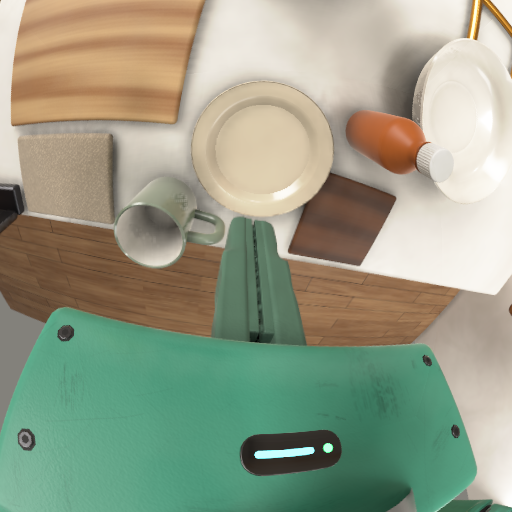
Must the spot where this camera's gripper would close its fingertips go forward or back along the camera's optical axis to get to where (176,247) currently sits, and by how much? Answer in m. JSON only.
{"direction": "forward", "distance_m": 0.099}

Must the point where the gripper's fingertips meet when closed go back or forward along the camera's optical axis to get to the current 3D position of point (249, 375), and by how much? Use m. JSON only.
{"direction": "back", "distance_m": 0.102}

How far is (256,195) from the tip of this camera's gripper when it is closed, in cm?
12.7

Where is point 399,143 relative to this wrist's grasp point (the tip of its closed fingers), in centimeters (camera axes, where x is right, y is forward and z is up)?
(11.6, 0.2, 6.5)

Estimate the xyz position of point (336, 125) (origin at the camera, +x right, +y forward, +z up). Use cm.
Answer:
(8.7, 22.0, 14.1)

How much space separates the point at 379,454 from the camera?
31 mm

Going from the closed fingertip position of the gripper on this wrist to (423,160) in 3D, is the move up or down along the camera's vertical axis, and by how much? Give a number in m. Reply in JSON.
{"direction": "up", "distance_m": 0.044}

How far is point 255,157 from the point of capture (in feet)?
0.78

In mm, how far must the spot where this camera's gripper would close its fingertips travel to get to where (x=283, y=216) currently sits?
151

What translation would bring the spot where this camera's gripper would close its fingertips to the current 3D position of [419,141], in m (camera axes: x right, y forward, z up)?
(0.130, -0.008, 0.066)

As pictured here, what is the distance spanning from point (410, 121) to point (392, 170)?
0.154 feet

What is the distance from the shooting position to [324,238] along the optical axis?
0.30m

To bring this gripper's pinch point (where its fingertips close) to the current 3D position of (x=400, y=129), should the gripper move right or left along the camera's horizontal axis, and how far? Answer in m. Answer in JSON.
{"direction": "right", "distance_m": 0.118}

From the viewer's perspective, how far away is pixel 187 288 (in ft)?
4.53

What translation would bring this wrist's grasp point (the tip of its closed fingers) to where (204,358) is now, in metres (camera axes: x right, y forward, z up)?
(-0.005, -0.101, -0.042)

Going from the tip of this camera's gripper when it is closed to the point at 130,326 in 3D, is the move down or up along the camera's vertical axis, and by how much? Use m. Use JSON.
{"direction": "down", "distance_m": 0.037}

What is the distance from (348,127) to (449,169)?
124mm

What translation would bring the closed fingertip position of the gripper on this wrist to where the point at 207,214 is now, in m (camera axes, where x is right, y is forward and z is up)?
(-0.049, 0.112, 0.024)

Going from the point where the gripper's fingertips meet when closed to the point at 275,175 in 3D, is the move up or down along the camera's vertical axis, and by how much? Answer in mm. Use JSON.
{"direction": "up", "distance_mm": 66}
